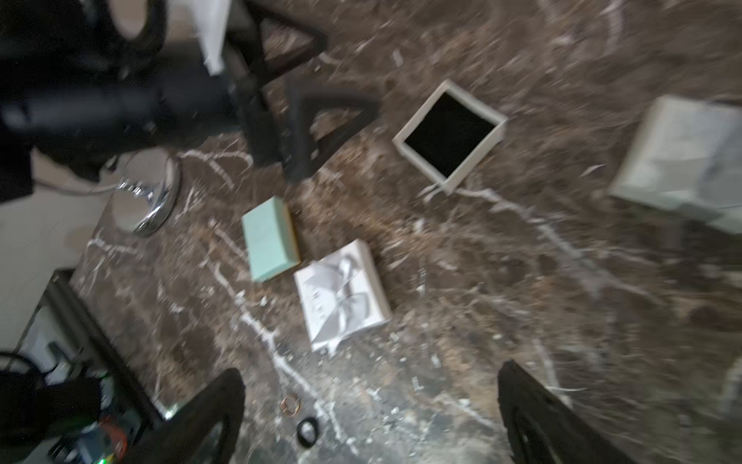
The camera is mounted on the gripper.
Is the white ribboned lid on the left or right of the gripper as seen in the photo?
Left.
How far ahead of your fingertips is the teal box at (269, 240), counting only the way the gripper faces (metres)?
0.195 m.
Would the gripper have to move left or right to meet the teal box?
Left.
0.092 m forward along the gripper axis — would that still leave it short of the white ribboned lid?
Yes.
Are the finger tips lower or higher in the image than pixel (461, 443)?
Higher.
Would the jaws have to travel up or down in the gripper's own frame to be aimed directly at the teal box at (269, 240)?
Down.
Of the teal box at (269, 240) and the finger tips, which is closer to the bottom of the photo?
The finger tips.
